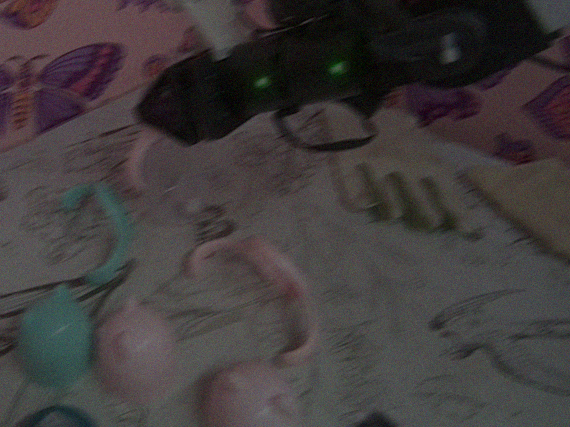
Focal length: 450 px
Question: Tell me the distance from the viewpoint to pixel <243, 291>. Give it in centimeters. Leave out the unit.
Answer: 45.8

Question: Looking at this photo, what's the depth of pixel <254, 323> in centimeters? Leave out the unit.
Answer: 43.2

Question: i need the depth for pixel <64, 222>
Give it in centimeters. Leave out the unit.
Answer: 47.8

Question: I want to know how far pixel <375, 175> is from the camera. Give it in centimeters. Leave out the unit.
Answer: 62.4

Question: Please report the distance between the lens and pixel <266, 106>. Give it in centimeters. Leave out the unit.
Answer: 37.5

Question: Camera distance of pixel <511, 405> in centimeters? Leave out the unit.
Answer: 42.9

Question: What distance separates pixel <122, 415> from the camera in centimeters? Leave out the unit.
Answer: 34.0

